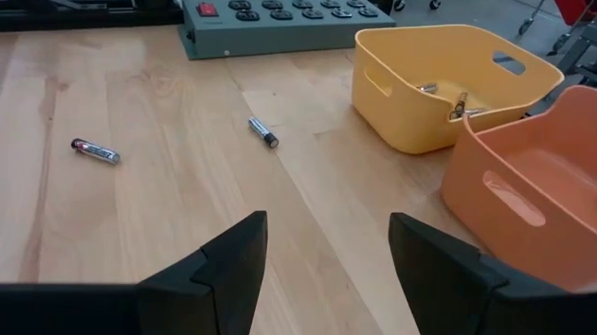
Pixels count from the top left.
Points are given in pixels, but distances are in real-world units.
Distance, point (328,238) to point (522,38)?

3.772 m.

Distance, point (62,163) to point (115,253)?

0.107 m.

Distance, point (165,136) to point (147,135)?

0.016 m.

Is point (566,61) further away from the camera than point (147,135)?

Yep.

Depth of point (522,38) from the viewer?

2.996 m.

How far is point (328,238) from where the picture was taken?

0.235 m.

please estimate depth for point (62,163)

0.255 m.

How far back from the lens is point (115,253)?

0.206 m.

